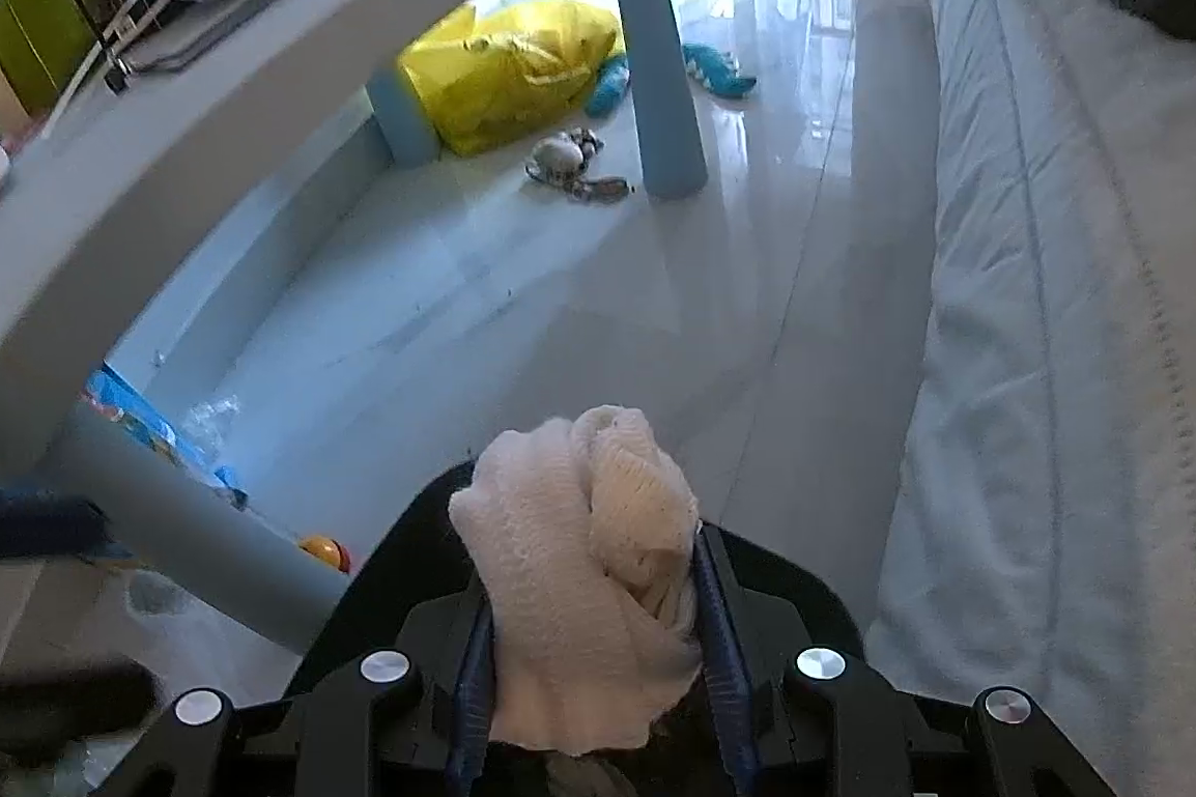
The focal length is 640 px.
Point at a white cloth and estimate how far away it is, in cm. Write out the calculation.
Position in the image: (577, 520)
Edges: (490, 602), (688, 564)
Span in pixels = sqrt((688 - 490)^2 + (602 - 564)^2) = 202 px
True span: about 3.2 cm
Distance = focal length * true span / span in pixels = 640 * 3.2 / 202 = 10.1 cm
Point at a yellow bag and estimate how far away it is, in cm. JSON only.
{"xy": [502, 76], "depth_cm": 87.8}
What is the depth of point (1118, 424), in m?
0.11
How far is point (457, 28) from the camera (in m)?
0.85
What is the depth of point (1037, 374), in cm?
16.5
